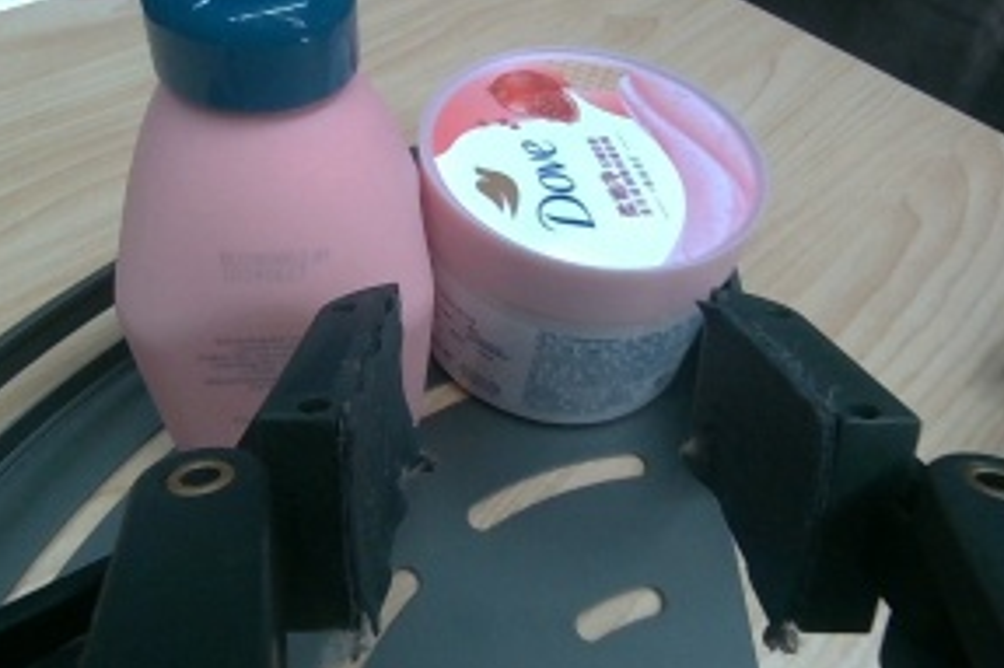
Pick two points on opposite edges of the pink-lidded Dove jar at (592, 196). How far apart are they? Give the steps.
True span ≈ 11.3 cm
Endpoints: (592, 54), (592, 421)
Span in pixels = 421 − 54 = 367 px
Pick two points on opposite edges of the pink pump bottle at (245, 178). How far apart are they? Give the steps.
True span ≈ 5.9 cm
Endpoints: (131, 178), (418, 178)
Span in pixels = 418 − 131 = 287 px
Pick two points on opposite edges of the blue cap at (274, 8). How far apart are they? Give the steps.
True span ≈ 3.5 cm
Endpoints: (145, 8), (355, 8)
Span in pixels = 355 − 145 = 210 px
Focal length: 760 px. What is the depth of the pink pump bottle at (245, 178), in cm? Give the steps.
Distance from the camera = focal length × true span ÷ span in pixels = 760 × 5.9 ÷ 287 = 15.6 cm
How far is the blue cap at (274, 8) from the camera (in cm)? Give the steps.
Distance from the camera = focal length × true span ÷ span in pixels = 760 × 3.5 ÷ 210 = 12.7 cm
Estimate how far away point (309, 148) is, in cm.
14.3
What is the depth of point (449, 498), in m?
0.215
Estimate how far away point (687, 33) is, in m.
0.398
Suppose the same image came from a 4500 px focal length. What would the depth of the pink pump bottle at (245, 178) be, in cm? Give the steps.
Distance from the camera = focal length × true span ÷ span in pixels = 4500 × 5.9 ÷ 287 = 92.5 cm
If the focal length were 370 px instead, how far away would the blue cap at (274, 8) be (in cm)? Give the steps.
Distance from the camera = focal length × true span ÷ span in pixels = 370 × 3.5 ÷ 210 = 6.2 cm
